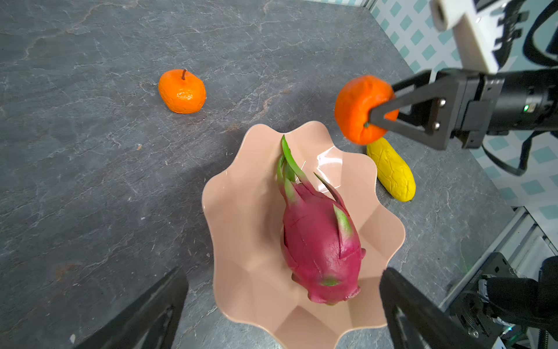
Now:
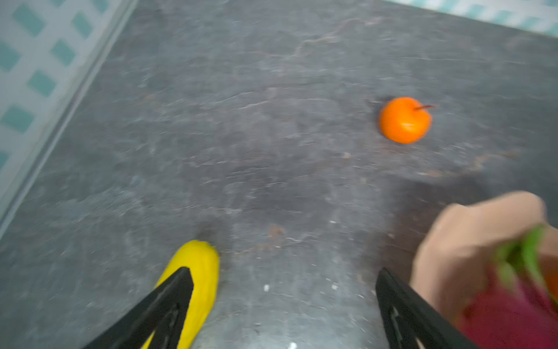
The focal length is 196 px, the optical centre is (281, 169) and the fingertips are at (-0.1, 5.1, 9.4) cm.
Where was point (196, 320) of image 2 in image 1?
out of view
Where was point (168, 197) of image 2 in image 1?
out of view
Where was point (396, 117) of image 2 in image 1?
[170, 90]
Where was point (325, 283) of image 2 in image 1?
[152, 281]
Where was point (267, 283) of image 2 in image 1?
[73, 333]
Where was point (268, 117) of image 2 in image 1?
[3, 145]
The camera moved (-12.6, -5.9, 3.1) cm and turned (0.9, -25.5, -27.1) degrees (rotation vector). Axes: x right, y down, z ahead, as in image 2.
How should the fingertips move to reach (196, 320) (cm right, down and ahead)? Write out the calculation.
Same point in image 1: out of view, so can't triangulate
Estimated depth ≈ 17.5 cm
Right of the camera ≈ -7.6 cm
Down from the camera ≈ 12.7 cm
Offset = (right, down, depth) − fingertips = (-7.6, 12.7, 17.5) − (-0.1, 5.1, 9.4) = (-7.5, 7.6, 8.1) cm
Between the fingers? no
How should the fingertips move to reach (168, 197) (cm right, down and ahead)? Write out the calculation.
Same point in image 1: out of view, so can't triangulate
Estimated depth ≈ 24.4 cm
Right of the camera ≈ -14.1 cm
Down from the camera ≈ 3.2 cm
Offset = (right, down, depth) − fingertips = (-14.1, 3.2, 24.4) − (-0.1, 5.1, 9.4) = (-14.0, -1.9, 15.0) cm
Between the fingers? no
